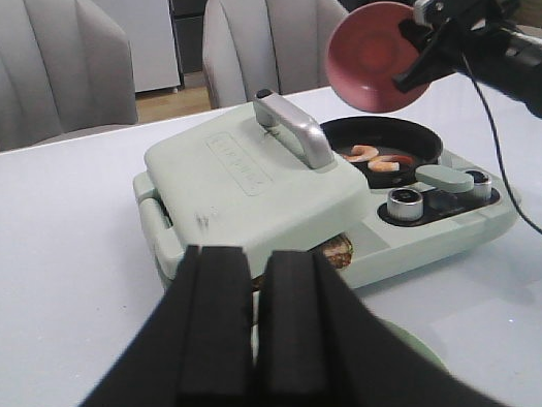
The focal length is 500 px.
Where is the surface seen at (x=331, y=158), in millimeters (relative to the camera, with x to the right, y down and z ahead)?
(55, -40, 453)

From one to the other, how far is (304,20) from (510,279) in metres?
1.115

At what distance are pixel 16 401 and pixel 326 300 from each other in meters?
0.411

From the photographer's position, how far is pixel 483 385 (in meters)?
0.407

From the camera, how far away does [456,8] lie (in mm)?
457

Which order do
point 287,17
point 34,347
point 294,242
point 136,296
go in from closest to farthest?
point 294,242
point 34,347
point 136,296
point 287,17

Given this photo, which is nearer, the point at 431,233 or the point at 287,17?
the point at 431,233

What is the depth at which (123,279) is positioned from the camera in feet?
1.774

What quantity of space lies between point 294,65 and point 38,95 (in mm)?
833

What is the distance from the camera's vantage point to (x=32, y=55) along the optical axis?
5.170 ft

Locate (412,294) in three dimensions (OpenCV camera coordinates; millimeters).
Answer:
(134, 86, 494)

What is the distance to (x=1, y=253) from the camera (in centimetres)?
59.3

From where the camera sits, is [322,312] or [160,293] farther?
[160,293]

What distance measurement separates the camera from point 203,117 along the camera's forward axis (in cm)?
92.5

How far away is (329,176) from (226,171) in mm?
109

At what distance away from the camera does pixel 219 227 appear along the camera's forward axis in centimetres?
42.8

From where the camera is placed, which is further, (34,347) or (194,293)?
(34,347)

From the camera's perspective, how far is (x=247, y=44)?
1412 millimetres

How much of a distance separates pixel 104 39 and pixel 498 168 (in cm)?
133.0

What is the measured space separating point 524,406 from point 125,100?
5.097 ft

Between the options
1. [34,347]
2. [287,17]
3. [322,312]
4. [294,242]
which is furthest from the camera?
[287,17]

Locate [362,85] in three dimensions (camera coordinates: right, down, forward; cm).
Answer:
(11.5, -14.8, 62.8)

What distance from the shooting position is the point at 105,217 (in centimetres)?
65.1
